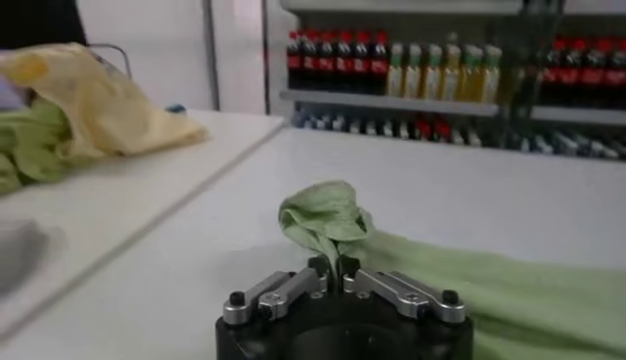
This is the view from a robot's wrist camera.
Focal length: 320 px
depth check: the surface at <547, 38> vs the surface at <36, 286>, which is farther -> Between the surface at <547, 38> and the surface at <36, 286>, the one lying at greater depth is the surface at <547, 38>.
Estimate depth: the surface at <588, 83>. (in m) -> Measured from the camera, the surface at <588, 83> is 1.166 m away.
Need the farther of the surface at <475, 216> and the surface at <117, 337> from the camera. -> Of the pair the surface at <475, 216> and the surface at <117, 337>, the one farther out is the surface at <475, 216>.
